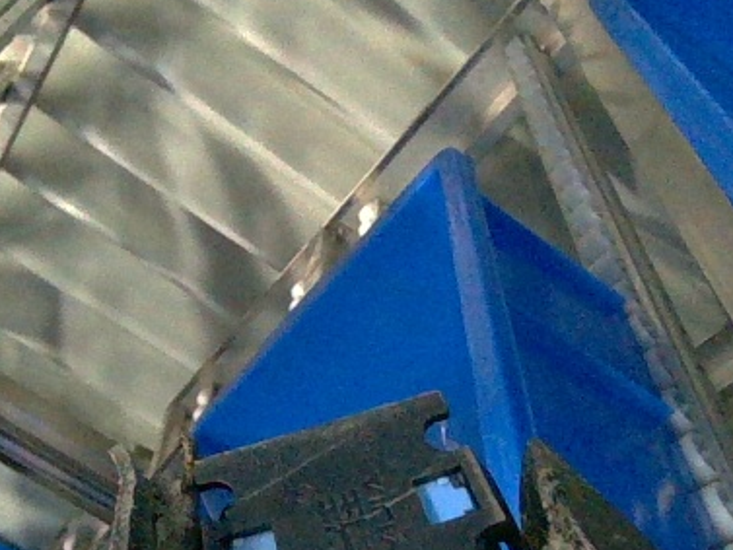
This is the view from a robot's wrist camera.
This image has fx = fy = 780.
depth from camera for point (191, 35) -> 113.8 centimeters.
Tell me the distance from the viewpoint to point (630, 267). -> 62.1 centimeters.
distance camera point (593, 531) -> 8.2 centimeters.
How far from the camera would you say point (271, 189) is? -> 127.0 centimeters.
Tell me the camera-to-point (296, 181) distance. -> 125.9 centimeters.
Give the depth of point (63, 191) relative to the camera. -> 131.5 centimeters.
